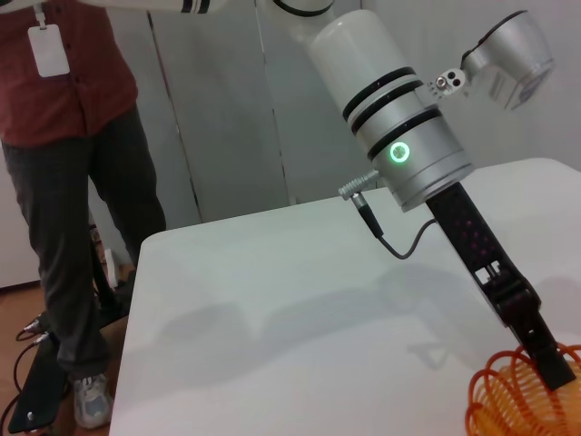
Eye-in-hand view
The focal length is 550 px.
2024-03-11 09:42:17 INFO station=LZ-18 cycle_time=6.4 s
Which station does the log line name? The log line names station LZ-18.
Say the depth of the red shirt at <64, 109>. 1.09 m, roughly.
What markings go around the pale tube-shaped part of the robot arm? Dark black bands run around it.
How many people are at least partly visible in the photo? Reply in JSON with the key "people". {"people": 1}
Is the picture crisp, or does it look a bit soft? The picture looks a bit soft, with fine details smoothed over.
